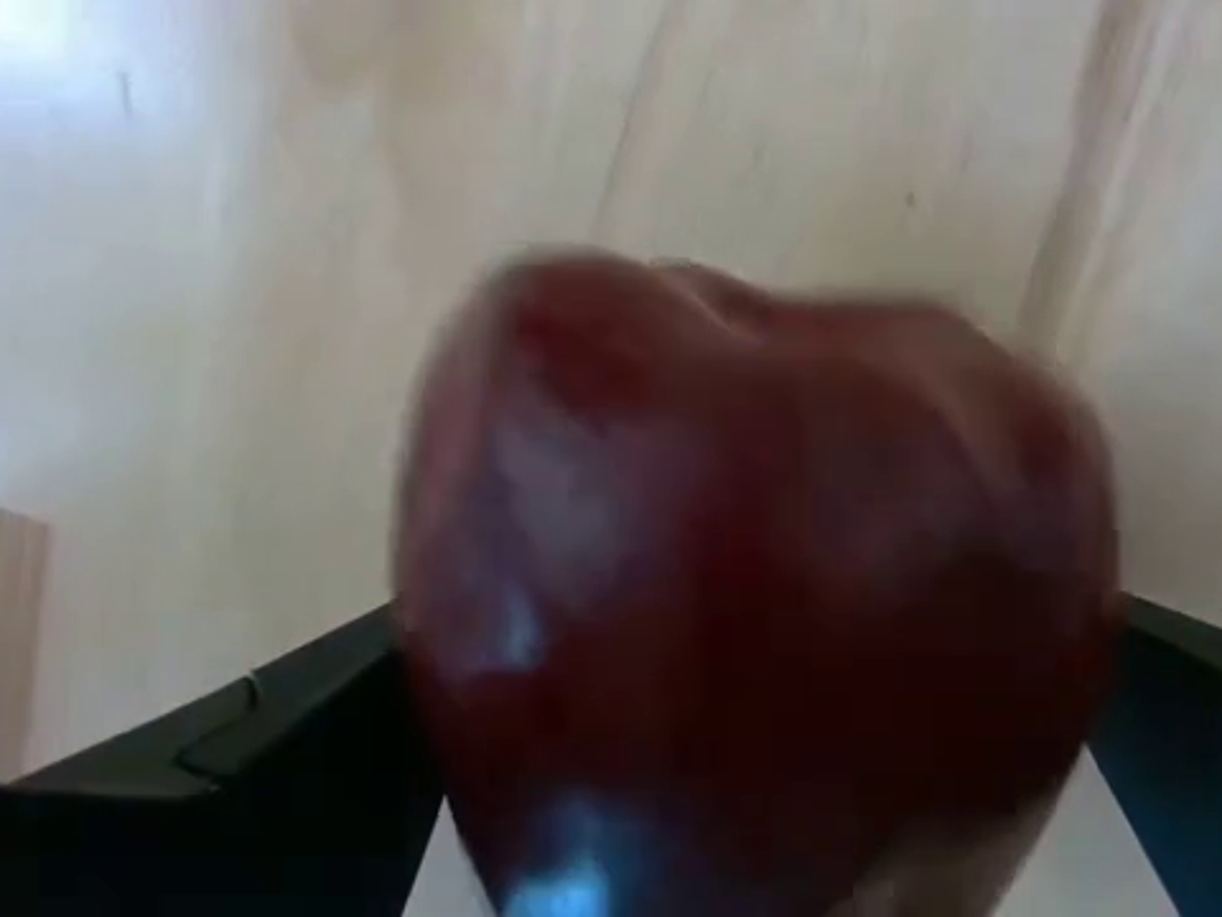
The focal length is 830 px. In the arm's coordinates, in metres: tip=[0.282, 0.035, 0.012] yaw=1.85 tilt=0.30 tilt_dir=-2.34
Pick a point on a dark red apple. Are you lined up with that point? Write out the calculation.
Dark red apple: at (752, 574)
Going straight down, the gripper lands at: (773, 609)
Gap right in the image ≈ 0.001 m
Gap up in the image ≈ 0.014 m
Image right, in the arm's axes = (cos(yaw), sin(yaw)) = (cos(1.85), sin(1.85)) = (-0.276, 0.961)
Image up, in the arm's axes = (-sin(yaw), cos(yaw)) = (-0.961, -0.276)
Move = gap right × image right + gap up × image up = 0.001 × (-0.276, 0.961) + 0.014 × (-0.961, -0.276) = (-0.014, -0.003) m
Target = tip + move = (0.282, 0.035) + (-0.014, -0.003) = (0.268, 0.032) m
Distance to move = √((-0.014)² + (-0.003)²) = 0.014 m
Lined up (within 0.02 m)? 0.014 < 0.02, so yes
